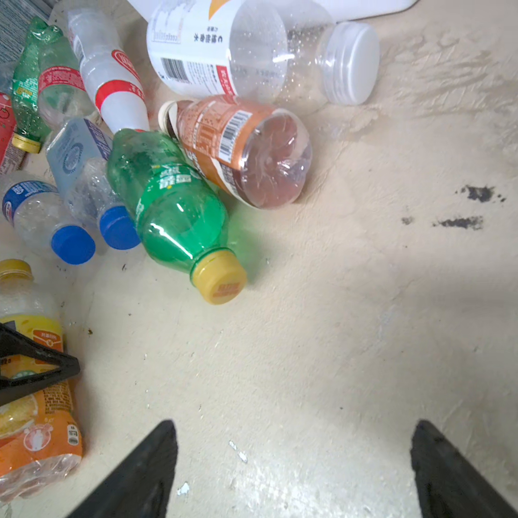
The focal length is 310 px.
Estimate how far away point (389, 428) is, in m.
0.160
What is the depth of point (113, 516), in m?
0.064
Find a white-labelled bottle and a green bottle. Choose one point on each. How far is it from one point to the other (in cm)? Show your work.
White-labelled bottle: pixel (110, 76), depth ~ 30.6 cm
Green bottle: pixel (176, 209), depth ~ 19.6 cm
Offset in the image plane ~ 18.1 cm
Depth offset = 30.6 - 19.6 = 11.0 cm
Distance = sqrt(offset in the image plane**2 + depth offset**2) = sqrt(18.1**2 + 11.0**2) = 21.2 cm
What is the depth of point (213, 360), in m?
0.219
